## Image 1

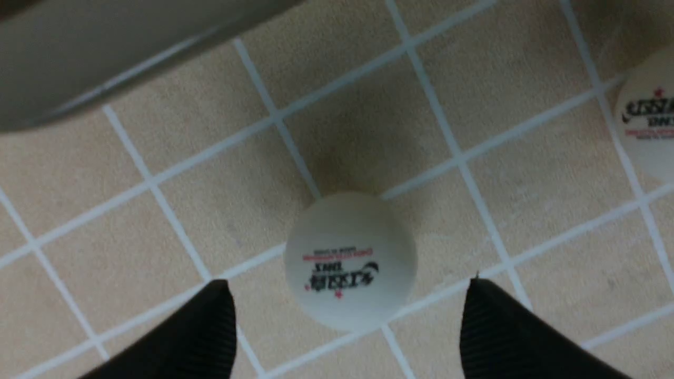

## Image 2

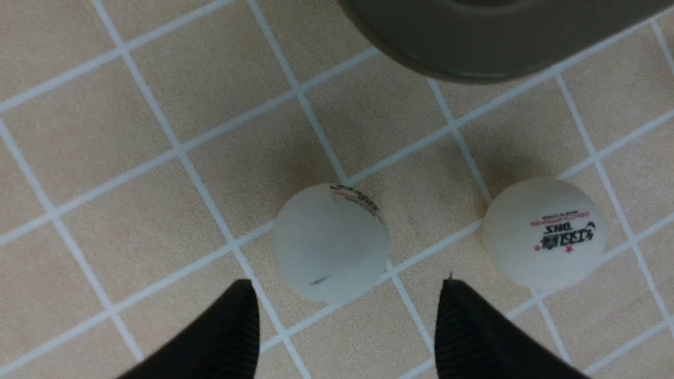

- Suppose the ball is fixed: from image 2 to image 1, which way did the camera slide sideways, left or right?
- Right.
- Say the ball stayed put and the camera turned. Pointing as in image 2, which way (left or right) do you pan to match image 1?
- Right.
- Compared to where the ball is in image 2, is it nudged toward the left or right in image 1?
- Left.
